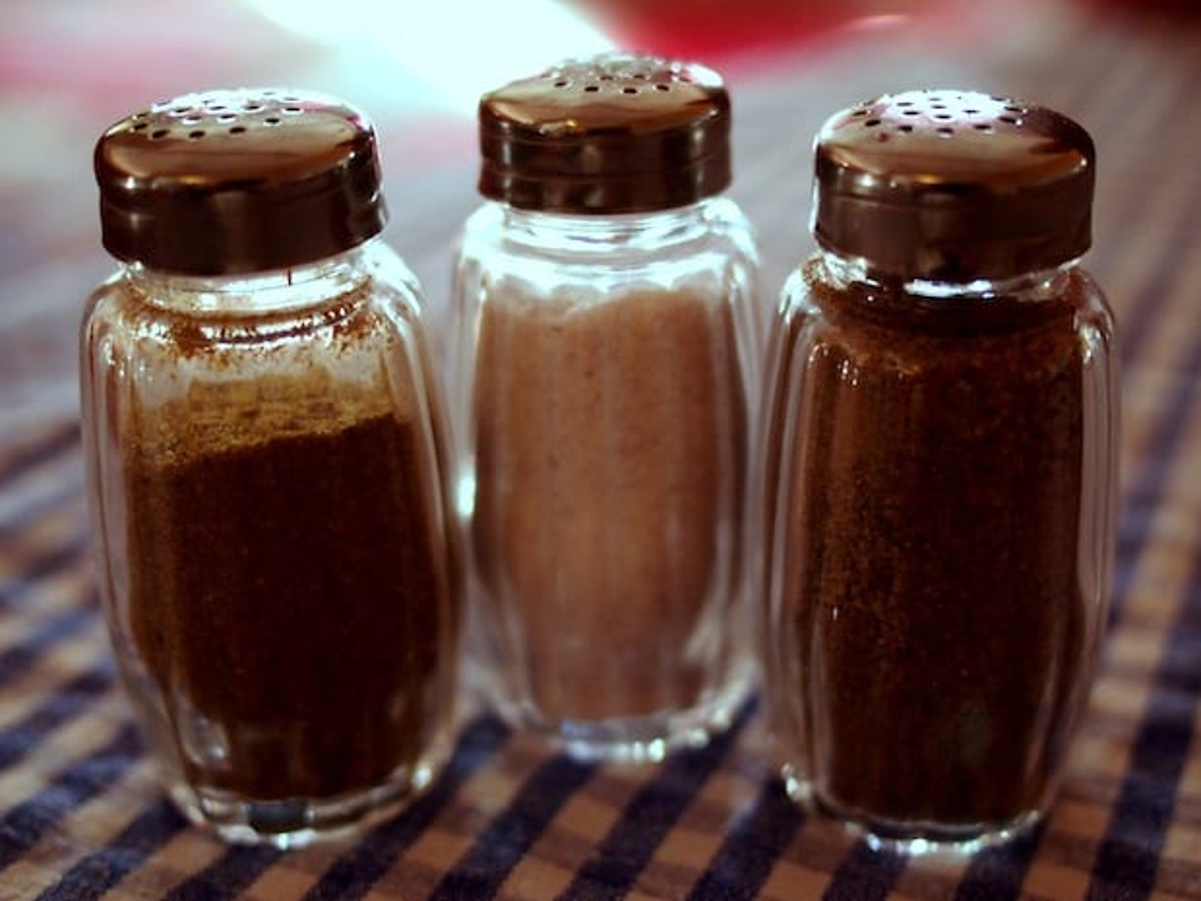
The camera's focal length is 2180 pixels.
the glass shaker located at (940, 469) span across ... 46 millimeters.
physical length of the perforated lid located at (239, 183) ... 35 millimeters.
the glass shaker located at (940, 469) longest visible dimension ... 99 millimeters.
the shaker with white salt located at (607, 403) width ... 43 millimeters.
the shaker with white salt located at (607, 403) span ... 102 millimeters.
